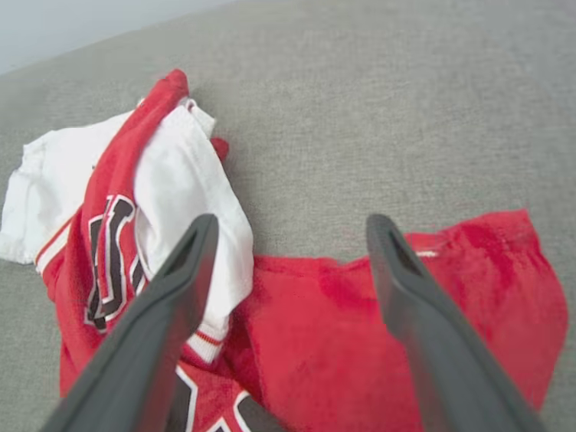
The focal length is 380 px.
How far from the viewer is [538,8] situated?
9.71 inches

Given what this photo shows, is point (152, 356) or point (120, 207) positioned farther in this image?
point (120, 207)

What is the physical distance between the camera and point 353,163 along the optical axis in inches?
8.82

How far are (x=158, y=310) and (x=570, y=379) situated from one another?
17.0 centimetres

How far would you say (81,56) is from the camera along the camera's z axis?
43.3 centimetres

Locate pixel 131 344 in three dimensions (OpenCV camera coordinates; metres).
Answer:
(-0.028, 0.023, 0.068)

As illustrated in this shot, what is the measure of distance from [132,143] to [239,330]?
115 millimetres

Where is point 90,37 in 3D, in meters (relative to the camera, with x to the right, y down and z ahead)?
(-0.337, -0.305, 0.618)

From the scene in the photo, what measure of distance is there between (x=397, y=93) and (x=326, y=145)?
0.058m

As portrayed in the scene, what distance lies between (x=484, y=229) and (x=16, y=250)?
0.312 metres

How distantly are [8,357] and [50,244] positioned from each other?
0.256 ft

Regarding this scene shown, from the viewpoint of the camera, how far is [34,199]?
0.290m

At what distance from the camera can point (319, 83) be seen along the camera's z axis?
26.7 centimetres

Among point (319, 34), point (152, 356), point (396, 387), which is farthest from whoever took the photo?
point (319, 34)

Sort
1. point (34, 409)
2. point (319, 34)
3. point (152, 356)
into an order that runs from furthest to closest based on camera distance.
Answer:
point (319, 34)
point (34, 409)
point (152, 356)

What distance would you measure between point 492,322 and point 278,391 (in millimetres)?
98

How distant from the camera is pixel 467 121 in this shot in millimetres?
216

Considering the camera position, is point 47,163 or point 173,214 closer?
point 173,214

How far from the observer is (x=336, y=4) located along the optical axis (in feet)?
1.048

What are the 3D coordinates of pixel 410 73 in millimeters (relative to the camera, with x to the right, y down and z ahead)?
(81, -95, 246)

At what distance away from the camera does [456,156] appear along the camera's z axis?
0.680ft

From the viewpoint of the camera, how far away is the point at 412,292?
8.0 centimetres
